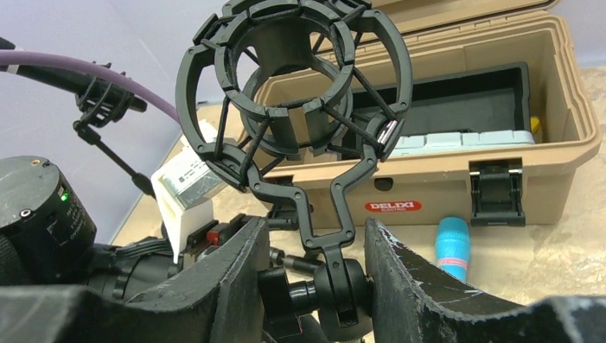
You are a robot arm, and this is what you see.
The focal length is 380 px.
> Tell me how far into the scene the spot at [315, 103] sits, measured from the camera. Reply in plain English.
The distance from the camera to the spot at [315, 103] is 13.3 centimeters.
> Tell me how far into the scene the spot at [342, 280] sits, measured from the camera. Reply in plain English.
The distance from the camera to the spot at [342, 280] is 11.5 centimeters.
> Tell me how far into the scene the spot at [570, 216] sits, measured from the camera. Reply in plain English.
The distance from the camera to the spot at [570, 216] is 47.0 centimeters.
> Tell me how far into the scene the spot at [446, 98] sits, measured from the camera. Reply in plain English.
The distance from the camera to the spot at [446, 98] is 57.6 centimeters.
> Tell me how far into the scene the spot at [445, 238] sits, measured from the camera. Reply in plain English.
The distance from the camera to the spot at [445, 238] is 47.8 centimeters.
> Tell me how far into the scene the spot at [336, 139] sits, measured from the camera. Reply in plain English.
The distance from the camera to the spot at [336, 139] is 15.1 centimeters.
